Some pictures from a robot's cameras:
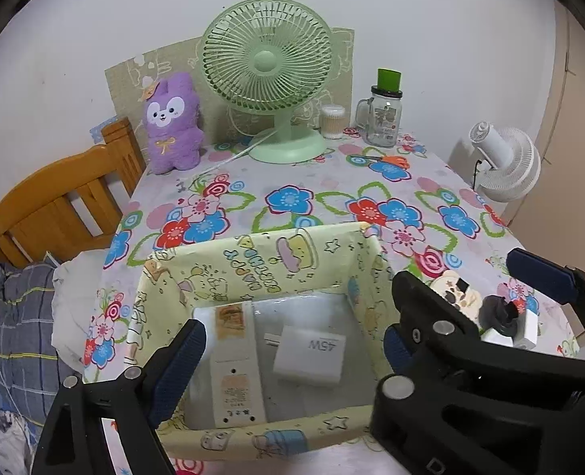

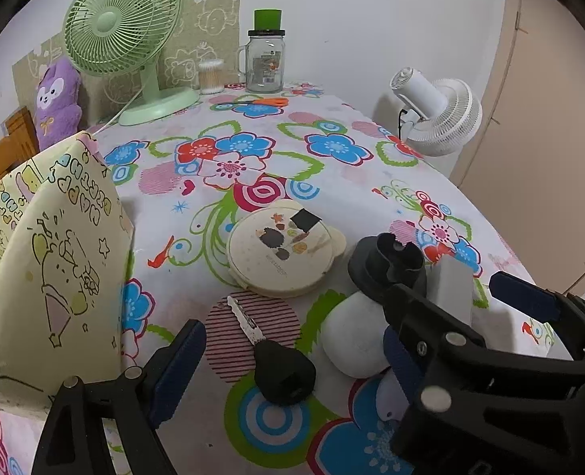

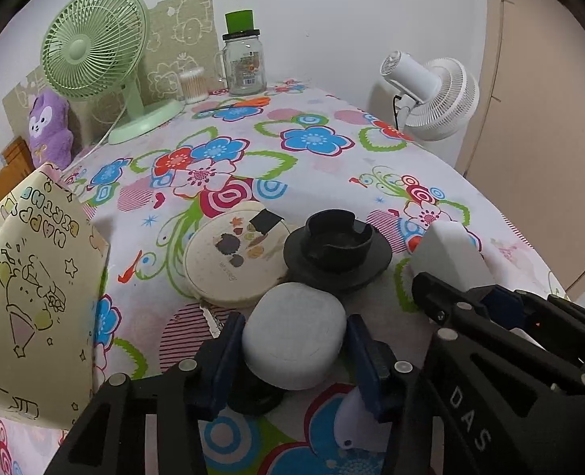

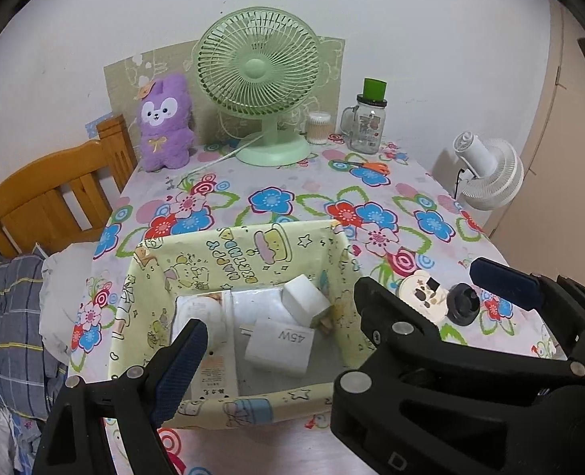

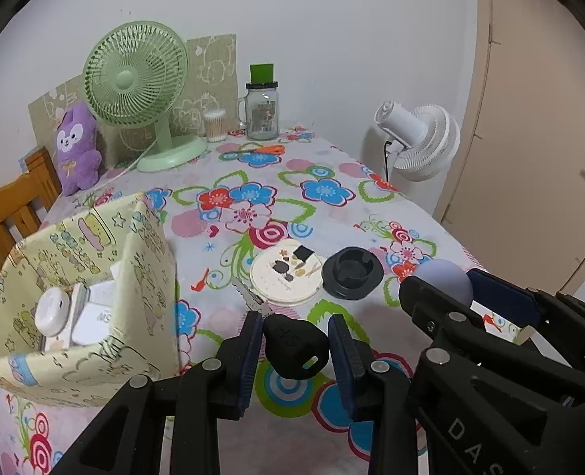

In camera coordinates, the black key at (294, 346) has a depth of 4.2 inches.
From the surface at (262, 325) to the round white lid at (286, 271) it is 4.7 inches.
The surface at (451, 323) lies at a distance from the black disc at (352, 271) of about 6.7 inches.
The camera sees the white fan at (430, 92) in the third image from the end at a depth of 19.7 inches.
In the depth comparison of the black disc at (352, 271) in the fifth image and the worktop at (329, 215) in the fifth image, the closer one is the black disc.
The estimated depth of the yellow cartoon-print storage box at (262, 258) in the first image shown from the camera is 8.2 inches.
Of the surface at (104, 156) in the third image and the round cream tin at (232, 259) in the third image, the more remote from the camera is the surface at (104, 156) in the third image.
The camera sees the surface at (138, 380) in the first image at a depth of 2.4 inches.
